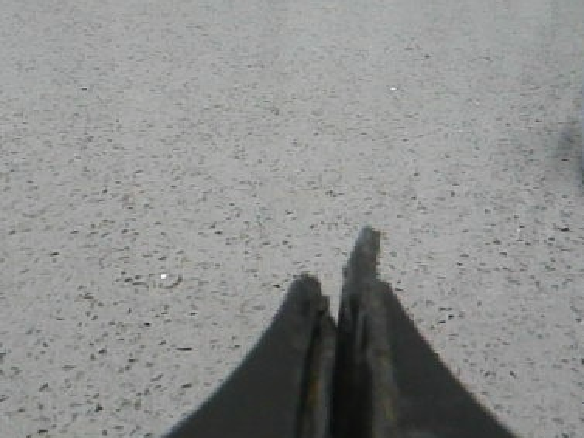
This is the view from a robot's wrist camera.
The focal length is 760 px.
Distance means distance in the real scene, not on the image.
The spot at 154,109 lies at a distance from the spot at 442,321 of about 0.19 m.
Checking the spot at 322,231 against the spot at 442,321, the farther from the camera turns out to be the spot at 322,231.
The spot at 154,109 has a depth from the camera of 0.37 m.
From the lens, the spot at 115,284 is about 0.25 m away.
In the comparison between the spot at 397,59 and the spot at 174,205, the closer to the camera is the spot at 174,205.
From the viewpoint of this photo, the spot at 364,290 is 0.11 m away.
